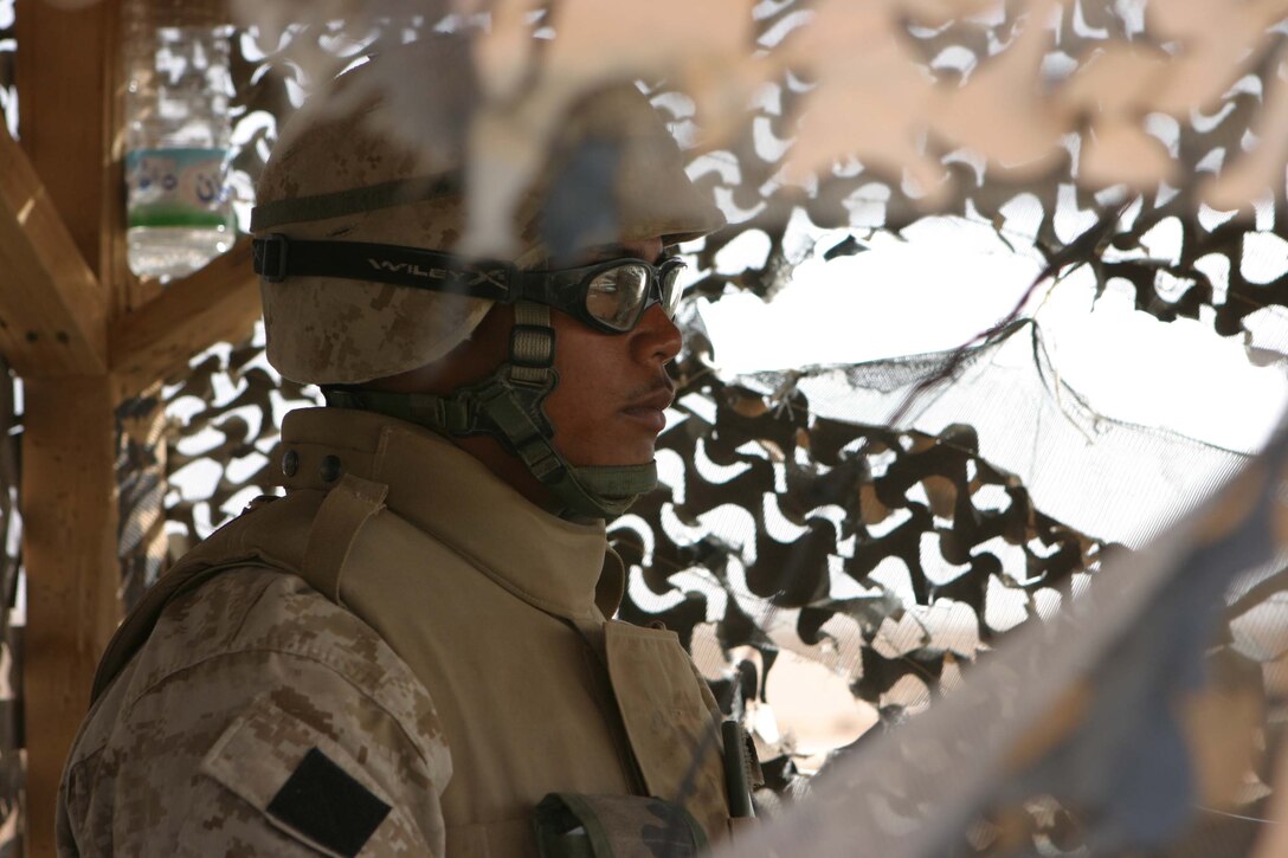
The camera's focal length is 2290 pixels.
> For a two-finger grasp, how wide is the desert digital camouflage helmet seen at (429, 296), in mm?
about 234 mm
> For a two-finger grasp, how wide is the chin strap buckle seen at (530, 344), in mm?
about 27 mm
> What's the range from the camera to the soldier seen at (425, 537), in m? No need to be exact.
about 1.41 m
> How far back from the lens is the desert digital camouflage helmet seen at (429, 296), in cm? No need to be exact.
about 144 cm
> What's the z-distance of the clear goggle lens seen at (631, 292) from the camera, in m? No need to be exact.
about 1.41 m
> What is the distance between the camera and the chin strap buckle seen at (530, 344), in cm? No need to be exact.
about 142 cm
